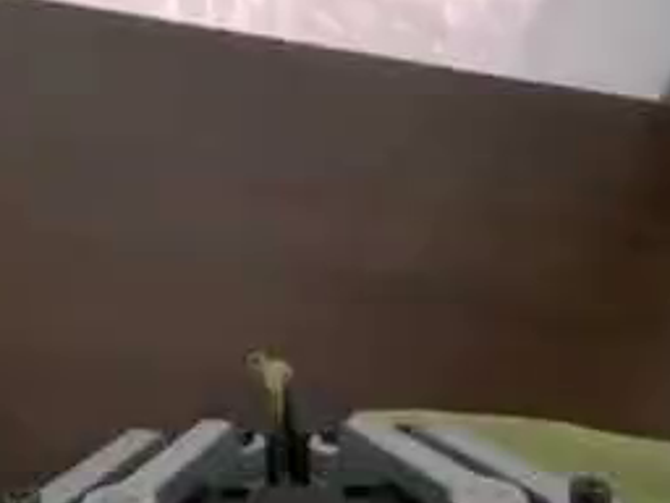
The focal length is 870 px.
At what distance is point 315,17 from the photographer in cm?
56.2

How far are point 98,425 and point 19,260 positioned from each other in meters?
0.07

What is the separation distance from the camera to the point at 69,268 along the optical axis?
0.27 meters

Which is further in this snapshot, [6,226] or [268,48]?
[268,48]

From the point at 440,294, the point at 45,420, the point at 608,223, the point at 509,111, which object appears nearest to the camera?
the point at 45,420

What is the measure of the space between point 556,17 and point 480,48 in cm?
5.2

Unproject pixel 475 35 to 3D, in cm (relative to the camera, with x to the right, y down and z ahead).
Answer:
(9.2, -14.5, 58.4)

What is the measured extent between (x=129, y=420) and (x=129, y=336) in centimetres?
3.0

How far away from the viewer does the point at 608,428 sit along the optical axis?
270mm

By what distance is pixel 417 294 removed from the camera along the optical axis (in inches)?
11.59

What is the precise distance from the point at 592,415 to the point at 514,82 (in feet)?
0.64

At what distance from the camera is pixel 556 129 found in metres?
0.39

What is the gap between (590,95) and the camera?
0.43 meters

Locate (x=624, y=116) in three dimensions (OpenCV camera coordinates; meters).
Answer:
(0.134, -0.064, 0.417)

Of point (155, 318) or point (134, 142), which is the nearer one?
point (155, 318)

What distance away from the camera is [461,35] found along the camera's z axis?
0.58 metres

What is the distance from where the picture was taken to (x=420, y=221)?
1.062 ft

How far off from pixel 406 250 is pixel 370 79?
11.4cm

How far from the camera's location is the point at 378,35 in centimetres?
57.6

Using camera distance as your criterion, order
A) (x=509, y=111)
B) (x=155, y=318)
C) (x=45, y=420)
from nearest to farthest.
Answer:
(x=45, y=420)
(x=155, y=318)
(x=509, y=111)

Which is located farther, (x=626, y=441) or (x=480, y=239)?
(x=480, y=239)

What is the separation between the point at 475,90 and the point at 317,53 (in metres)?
0.07

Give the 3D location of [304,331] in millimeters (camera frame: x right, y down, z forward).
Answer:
(-10, 24, 270)
